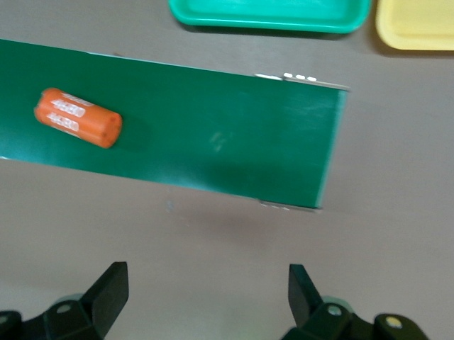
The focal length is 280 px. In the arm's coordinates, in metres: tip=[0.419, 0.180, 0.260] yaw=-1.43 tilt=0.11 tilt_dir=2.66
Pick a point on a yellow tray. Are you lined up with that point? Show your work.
Yellow tray: pixel (408, 24)
Going straight down, the gripper lands at: (228, 186)
Gap right in the picture ≈ 0.236 m
Gap up in the picture ≈ 0.207 m
Picture right, in the arm's axes = (cos(yaw), sin(yaw)) = (cos(-1.43), sin(-1.43)) = (0.140, -0.990)
Picture up, in the arm's axes = (-sin(yaw), cos(yaw)) = (0.990, 0.140)
Move = gap right × picture right + gap up × picture up = 0.236 × (0.140, -0.990) + 0.207 × (0.990, 0.140) = (0.238, -0.205) m
Goal = tip + move = (0.419, 0.180) + (0.238, -0.205) = (0.657, -0.025) m
Distance to move = √(0.238² + (-0.205)²) = 0.314 m
Lined up (within 0.02 m)? 0.314 ≥ 0.02, so no
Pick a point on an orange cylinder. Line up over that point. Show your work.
Orange cylinder: pixel (60, 110)
Going straight down, the gripper lands at: (228, 186)
Gap right in the picture ≈ -0.192 m
Gap up in the picture ≈ 0.099 m
Picture right, in the arm's axes = (cos(yaw), sin(yaw)) = (cos(-1.43), sin(-1.43)) = (0.140, -0.990)
Picture up, in the arm's axes = (-sin(yaw), cos(yaw)) = (0.990, 0.140)
Move = gap right × picture right + gap up × picture up = -0.192 × (0.140, -0.990) + 0.099 × (0.990, 0.140) = (0.071, 0.204) m
Goal = tip + move = (0.419, 0.180) + (0.071, 0.204) = (0.490, 0.384) m
Distance to move = √(0.071² + 0.204²) = 0.216 m
Lined up to begin with (within 0.02 m)? 0.216 ≥ 0.02, so no
